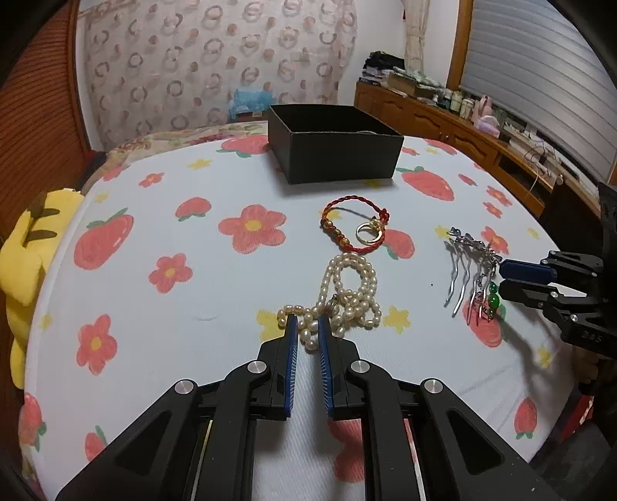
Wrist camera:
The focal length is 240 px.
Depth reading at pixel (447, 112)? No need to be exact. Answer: The depth of pixel (447, 112) is 118 cm.
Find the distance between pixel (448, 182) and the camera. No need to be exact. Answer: Pixel (448, 182) has a depth from the camera of 28 cm.
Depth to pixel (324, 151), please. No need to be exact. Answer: Pixel (324, 151) lies at roughly 21 cm from the camera.
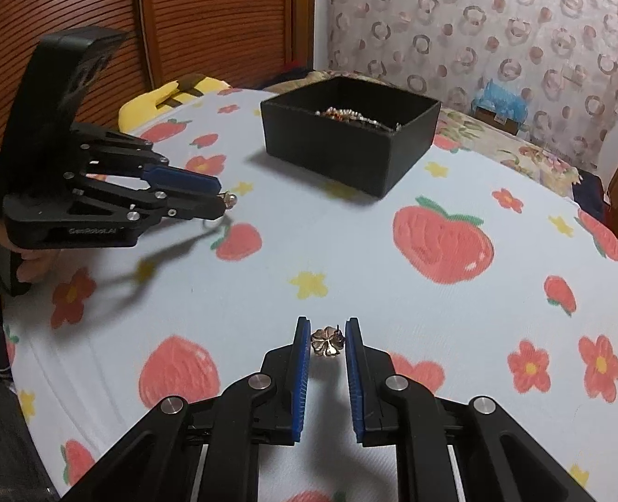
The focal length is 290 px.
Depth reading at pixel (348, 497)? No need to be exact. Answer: The depth of pixel (348, 497) is 9 cm.
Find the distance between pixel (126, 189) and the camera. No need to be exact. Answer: Pixel (126, 189) has a depth from the camera of 14 cm.
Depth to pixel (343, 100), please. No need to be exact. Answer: Pixel (343, 100) lies at roughly 30 cm from the camera.
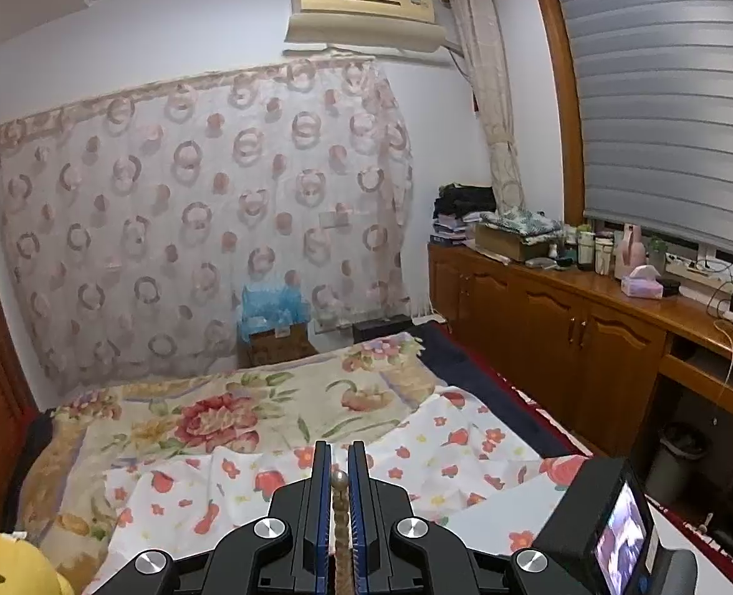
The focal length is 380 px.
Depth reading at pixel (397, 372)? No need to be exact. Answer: The depth of pixel (397, 372) is 128 cm.
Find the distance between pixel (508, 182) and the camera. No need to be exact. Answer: Pixel (508, 182) has a depth from the camera of 199 cm.
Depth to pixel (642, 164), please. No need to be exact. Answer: Pixel (642, 164) lies at roughly 135 cm from the camera.
